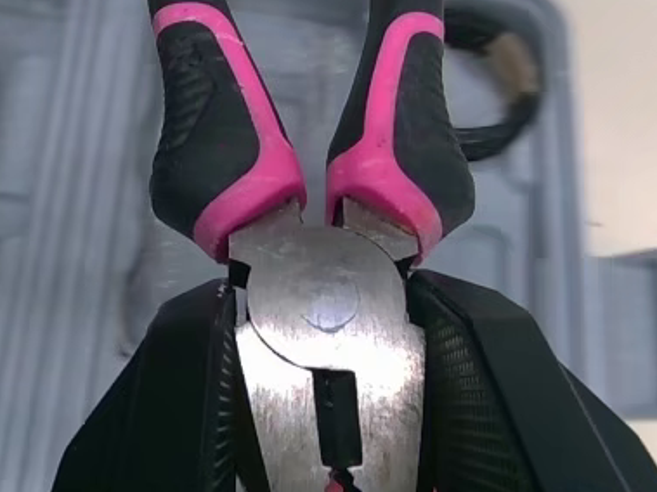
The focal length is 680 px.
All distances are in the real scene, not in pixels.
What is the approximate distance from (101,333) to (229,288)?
0.268 feet

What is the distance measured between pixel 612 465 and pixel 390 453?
2.5cm

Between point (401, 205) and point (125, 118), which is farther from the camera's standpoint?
point (125, 118)

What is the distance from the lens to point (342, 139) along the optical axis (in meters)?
0.10

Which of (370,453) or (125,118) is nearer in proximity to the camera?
(370,453)

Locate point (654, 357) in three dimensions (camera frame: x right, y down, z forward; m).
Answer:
(0.083, 0.029, 0.185)

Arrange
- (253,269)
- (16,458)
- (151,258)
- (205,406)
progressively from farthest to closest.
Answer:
(151,258), (16,458), (253,269), (205,406)

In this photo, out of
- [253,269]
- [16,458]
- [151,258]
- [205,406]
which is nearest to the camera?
[205,406]

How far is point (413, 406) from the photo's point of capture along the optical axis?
0.267 ft

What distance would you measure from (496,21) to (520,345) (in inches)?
5.97

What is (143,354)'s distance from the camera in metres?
0.07

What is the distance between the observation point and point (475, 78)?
202 millimetres

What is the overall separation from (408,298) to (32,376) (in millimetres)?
98

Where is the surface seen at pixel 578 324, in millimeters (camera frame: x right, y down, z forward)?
(62, 20, 179)

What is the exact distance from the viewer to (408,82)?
97 millimetres

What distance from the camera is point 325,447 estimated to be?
0.08 metres

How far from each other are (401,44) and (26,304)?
0.342 ft

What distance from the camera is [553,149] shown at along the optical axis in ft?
0.65

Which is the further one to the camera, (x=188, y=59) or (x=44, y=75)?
(x=44, y=75)

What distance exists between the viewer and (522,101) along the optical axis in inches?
7.93

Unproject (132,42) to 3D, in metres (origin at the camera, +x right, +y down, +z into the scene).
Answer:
(-0.052, -0.054, 0.176)

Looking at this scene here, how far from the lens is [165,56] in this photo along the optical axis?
0.10m

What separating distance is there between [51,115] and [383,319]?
12.0cm
